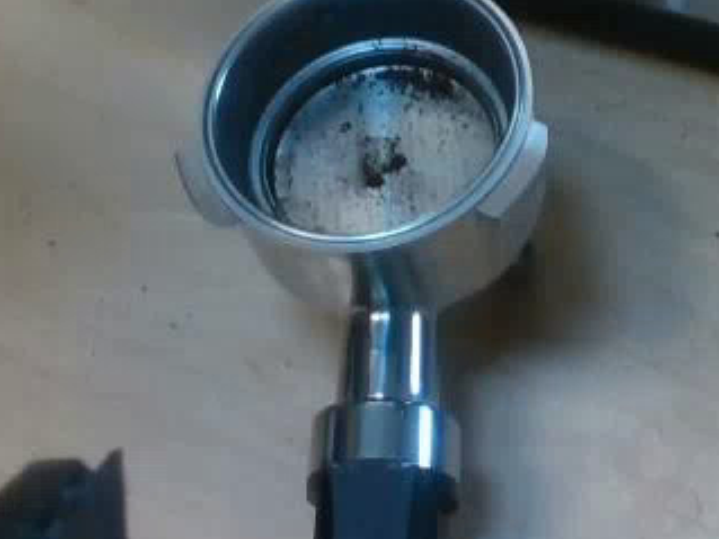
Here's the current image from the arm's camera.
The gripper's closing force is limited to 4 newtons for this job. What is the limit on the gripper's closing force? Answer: The closing force is limited to 4 newtons.
which one is more distant the point at column 174, row 80 or the point at column 442, row 301 Answer: The point at column 174, row 80
The metal holder at column 368, row 138 is less than 400mm from camera, true? True or false? Answer: True
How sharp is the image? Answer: Somewhat soft and blurry
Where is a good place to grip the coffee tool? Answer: By its black handle
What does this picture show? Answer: A metal portafilter with a black handle and a few dark coffee grounds in its basket rests on a light wood-toned surface.
